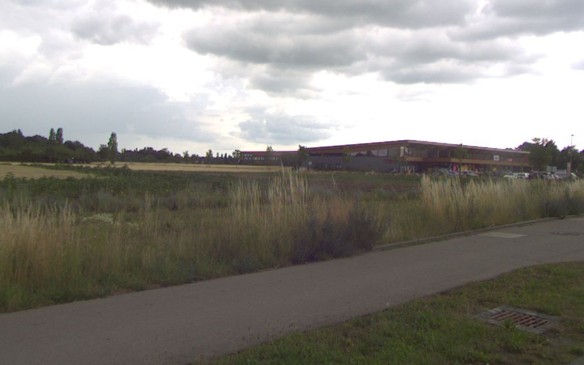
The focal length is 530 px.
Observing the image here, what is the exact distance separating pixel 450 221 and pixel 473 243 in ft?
7.94

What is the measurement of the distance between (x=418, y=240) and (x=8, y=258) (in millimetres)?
8124

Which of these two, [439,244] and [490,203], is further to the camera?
[490,203]

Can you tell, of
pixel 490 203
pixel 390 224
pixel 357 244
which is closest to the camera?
pixel 357 244

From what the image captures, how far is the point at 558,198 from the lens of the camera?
57.4 ft

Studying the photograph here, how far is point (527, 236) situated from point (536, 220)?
3.96 metres

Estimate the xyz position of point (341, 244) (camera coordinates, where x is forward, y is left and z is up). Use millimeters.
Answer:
(10268, -930, -1136)

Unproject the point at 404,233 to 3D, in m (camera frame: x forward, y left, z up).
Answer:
(11.96, -2.44, -1.07)

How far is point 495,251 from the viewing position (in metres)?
10.2

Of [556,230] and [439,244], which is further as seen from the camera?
[556,230]

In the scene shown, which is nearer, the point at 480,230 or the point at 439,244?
the point at 439,244

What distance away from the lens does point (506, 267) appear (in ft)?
27.5

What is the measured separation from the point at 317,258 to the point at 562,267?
380cm

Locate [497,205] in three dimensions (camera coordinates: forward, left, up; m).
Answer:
(15.45, -5.72, -0.60)

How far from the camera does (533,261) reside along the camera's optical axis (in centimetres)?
895

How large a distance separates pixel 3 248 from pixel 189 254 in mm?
2907

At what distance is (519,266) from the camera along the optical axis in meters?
8.58

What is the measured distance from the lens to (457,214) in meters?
13.9

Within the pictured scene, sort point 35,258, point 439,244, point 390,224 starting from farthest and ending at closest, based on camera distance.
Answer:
point 390,224 > point 439,244 > point 35,258

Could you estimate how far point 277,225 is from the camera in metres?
10.1

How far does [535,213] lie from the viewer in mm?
16881

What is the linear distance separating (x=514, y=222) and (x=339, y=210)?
6.50m

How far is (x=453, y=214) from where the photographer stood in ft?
46.7
